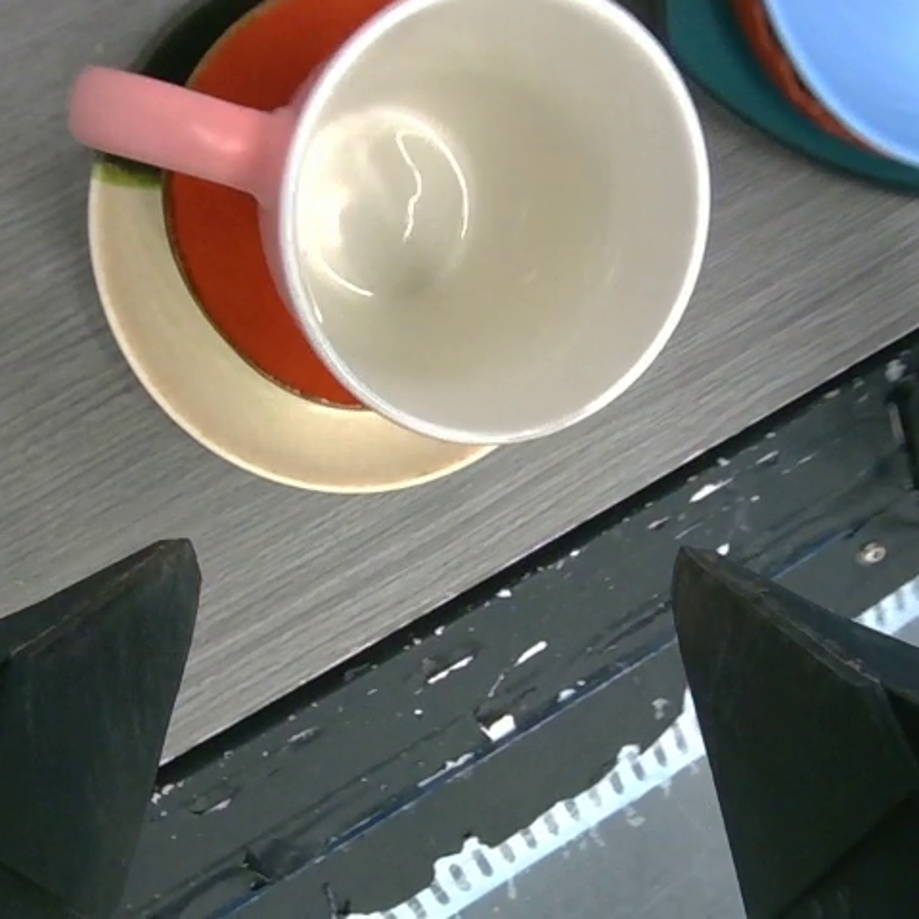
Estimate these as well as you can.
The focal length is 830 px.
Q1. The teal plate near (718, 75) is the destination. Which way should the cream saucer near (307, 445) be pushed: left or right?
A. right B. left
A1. A. right

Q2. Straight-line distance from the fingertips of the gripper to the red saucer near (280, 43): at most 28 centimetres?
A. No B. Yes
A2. B. Yes

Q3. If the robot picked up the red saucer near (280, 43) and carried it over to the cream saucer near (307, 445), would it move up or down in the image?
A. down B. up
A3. A. down

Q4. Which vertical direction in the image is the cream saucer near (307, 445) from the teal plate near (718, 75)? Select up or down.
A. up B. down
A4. B. down

